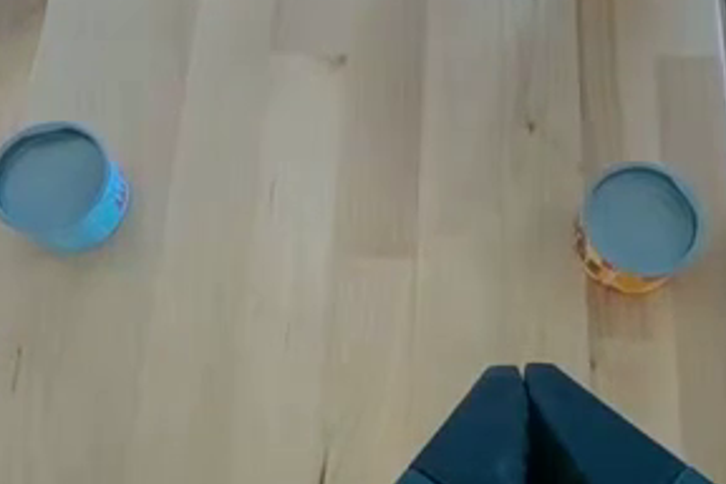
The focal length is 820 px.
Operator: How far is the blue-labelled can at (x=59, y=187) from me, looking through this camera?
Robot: roughly 436 mm
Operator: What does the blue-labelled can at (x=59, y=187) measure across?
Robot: roughly 73 mm
